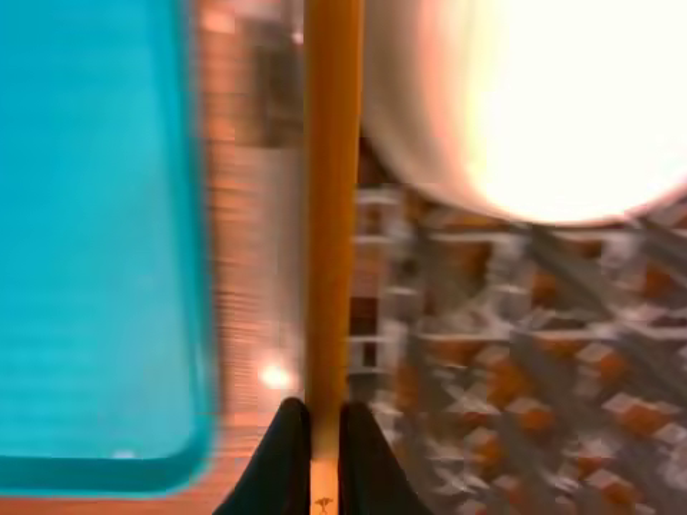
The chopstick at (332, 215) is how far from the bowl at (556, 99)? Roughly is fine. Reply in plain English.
Between the bowl at (556, 99) and the chopstick at (332, 215), the distance is 81 millimetres.
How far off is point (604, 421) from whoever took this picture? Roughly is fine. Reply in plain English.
From the viewpoint of this photo, point (604, 421) is 262 millimetres away.
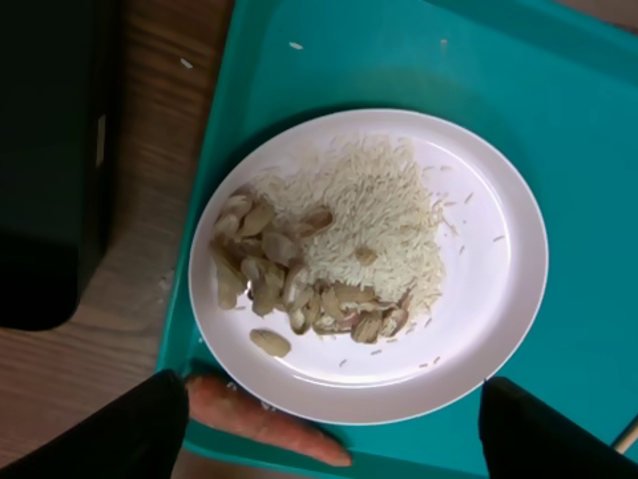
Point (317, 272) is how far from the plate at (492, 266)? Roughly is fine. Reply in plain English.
Between the plate at (492, 266) and point (317, 272), the distance is 100 millimetres.
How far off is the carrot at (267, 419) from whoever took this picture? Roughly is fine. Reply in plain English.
From the viewpoint of this photo, the carrot at (267, 419) is 272 millimetres away.
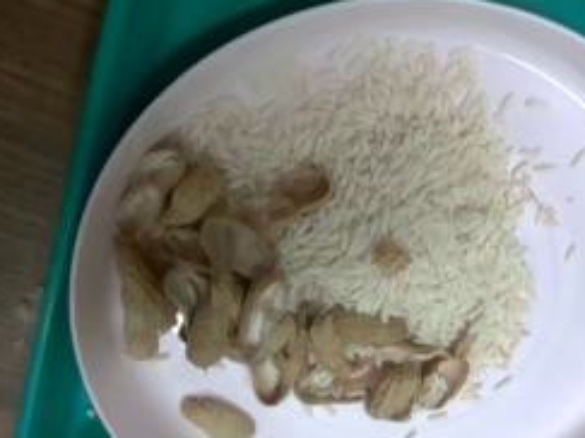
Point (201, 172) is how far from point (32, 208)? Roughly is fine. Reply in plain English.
Between point (32, 208) and point (201, 172), the distance is 56 millimetres.
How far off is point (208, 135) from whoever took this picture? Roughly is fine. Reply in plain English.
From the viewpoint of this photo, point (208, 135) is 216 millimetres away.
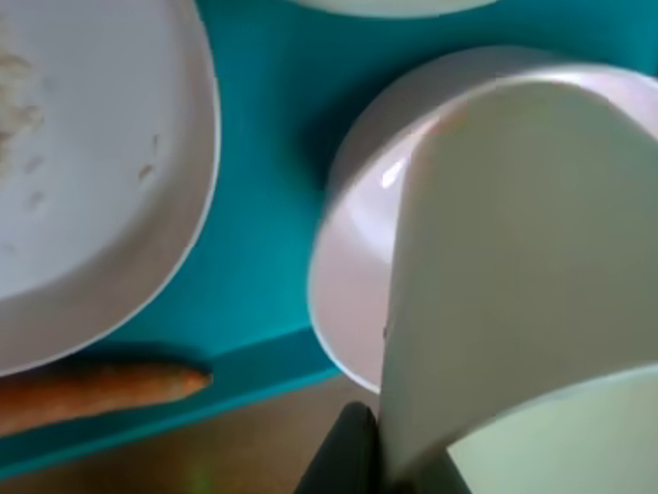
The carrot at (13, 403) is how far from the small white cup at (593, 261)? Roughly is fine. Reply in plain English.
Between the small white cup at (593, 261) and the carrot at (13, 403), the distance is 203 millimetres.
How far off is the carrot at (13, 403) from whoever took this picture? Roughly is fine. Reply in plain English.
From the viewpoint of this photo, the carrot at (13, 403) is 209 millimetres away.
